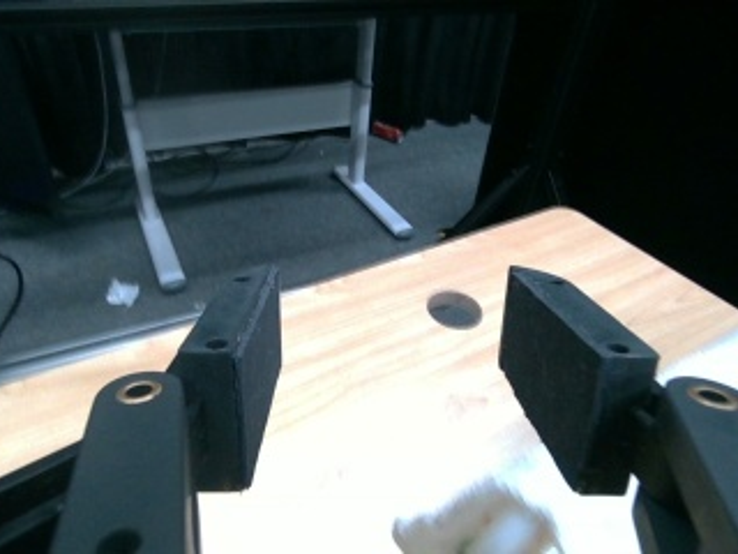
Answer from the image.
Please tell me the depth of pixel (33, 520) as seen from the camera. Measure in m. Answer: 0.058
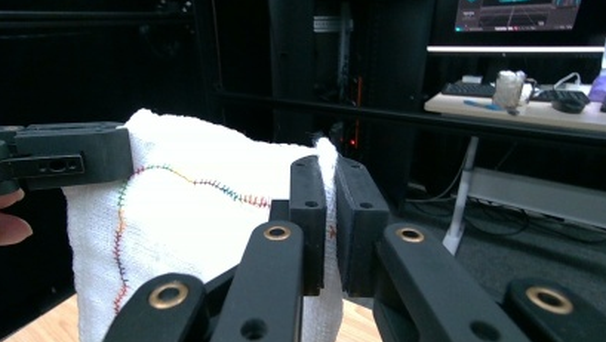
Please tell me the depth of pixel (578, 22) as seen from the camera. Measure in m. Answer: 1.113
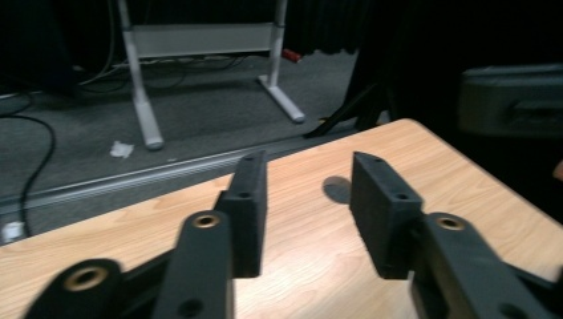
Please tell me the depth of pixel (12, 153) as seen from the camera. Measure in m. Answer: 1.131
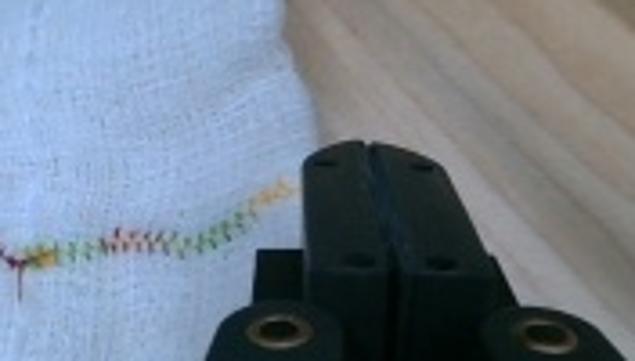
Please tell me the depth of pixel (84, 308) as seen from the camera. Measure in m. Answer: 0.119
